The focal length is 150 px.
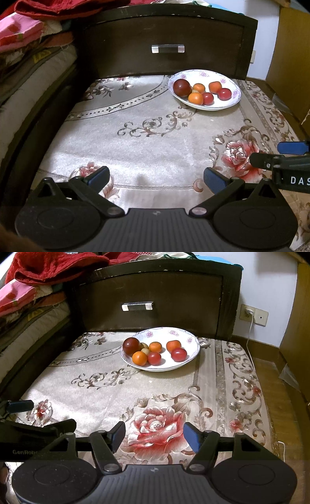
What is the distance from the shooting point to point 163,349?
35.2 cm

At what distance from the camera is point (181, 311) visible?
361 millimetres

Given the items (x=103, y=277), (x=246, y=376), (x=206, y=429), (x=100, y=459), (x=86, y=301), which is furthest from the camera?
(x=86, y=301)

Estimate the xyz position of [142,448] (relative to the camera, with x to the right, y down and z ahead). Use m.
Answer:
(-0.019, 0.100, 0.190)

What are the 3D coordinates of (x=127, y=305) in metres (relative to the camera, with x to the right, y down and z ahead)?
(-0.076, -0.203, 0.368)

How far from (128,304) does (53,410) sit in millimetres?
327

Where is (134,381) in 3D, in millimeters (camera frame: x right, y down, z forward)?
(-42, 8, 291)

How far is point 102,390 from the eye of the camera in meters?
0.282

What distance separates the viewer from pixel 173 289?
324mm

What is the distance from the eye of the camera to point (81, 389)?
11.41 inches

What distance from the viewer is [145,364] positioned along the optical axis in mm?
313

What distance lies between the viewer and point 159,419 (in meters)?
0.223

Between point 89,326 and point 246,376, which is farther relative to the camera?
point 89,326

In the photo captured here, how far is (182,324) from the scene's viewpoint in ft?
1.270

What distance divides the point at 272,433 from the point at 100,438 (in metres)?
0.253

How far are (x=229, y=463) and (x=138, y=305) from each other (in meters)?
0.399

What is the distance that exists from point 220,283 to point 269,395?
22.30 inches

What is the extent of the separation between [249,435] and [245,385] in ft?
0.360

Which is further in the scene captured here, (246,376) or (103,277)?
(103,277)

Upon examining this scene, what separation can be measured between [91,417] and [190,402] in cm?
17.5

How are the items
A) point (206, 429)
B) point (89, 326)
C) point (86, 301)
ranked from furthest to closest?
point (89, 326), point (86, 301), point (206, 429)

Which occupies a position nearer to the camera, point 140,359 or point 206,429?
point 206,429

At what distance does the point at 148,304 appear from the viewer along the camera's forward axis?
0.353 meters
